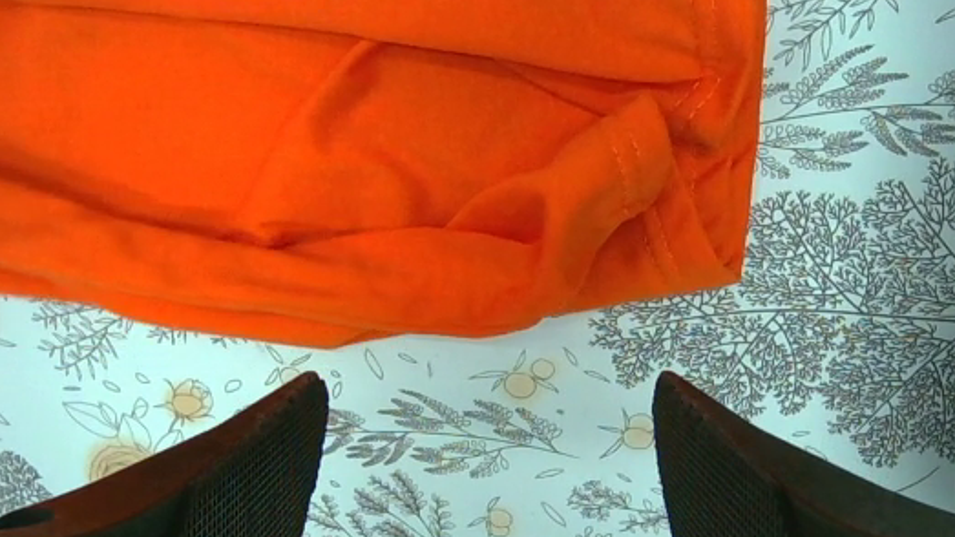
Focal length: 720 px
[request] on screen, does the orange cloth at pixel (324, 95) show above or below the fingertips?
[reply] The orange cloth at pixel (324, 95) appears above the fingertips in the image.
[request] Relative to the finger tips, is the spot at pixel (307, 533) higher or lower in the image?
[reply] In the image, the spot at pixel (307, 533) appears lower than the finger tips.
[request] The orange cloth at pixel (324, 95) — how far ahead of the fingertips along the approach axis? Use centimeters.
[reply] Estimated 11.0 centimeters.
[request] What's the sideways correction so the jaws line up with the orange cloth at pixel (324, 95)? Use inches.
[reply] Something like 2.1 inches left.
